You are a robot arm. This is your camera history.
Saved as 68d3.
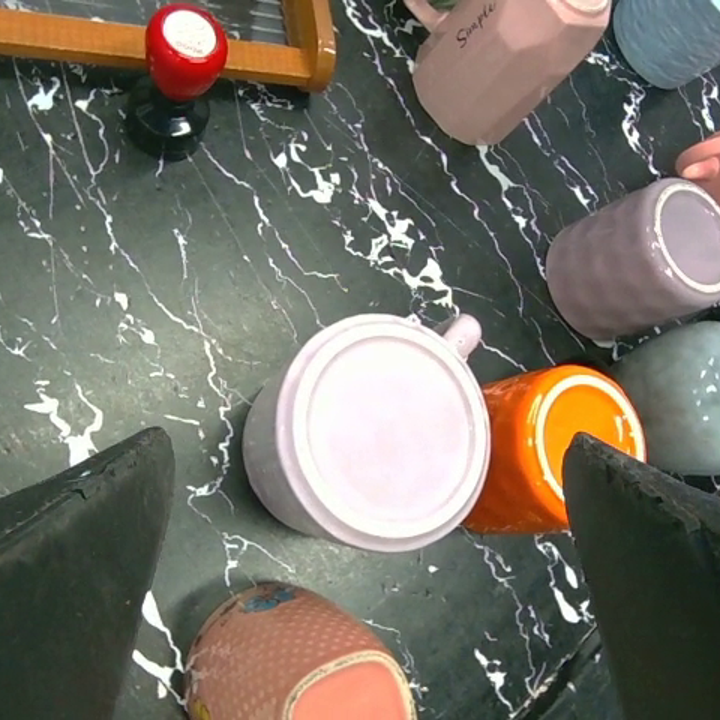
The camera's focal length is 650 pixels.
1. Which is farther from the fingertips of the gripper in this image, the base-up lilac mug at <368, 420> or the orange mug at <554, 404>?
orange mug
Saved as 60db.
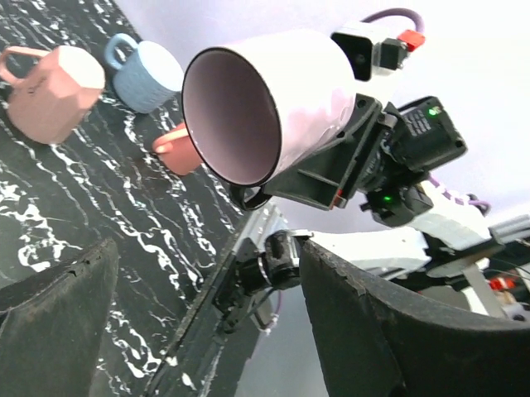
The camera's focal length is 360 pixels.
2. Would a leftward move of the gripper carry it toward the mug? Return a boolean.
True
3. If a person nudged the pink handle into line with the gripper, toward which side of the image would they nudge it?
right
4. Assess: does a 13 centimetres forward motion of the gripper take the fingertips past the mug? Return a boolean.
False
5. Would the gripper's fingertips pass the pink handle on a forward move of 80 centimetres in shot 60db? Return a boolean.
True
